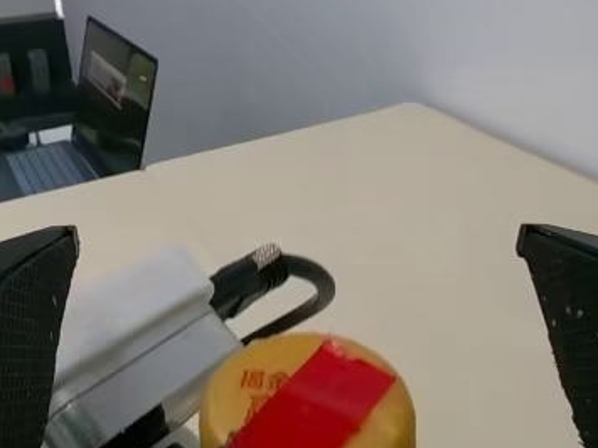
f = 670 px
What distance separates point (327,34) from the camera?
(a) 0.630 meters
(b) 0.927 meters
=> (b) 0.927 meters
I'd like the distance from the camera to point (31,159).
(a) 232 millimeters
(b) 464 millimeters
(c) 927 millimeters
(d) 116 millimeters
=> (c) 927 millimeters
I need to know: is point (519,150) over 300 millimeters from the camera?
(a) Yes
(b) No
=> (a) Yes
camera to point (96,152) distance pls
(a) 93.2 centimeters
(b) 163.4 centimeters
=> (a) 93.2 centimeters
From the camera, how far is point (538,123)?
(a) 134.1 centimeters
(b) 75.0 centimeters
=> (b) 75.0 centimeters
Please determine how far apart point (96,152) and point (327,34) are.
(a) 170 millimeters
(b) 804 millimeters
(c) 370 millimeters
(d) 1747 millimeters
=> (c) 370 millimeters
